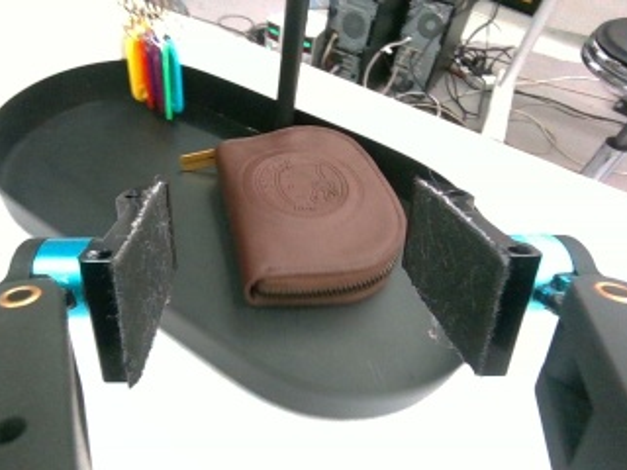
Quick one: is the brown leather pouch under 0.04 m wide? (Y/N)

N.

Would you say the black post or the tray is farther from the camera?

black post

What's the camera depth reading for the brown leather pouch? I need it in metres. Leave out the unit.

0.214

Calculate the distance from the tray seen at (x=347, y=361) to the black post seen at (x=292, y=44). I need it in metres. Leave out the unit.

0.164

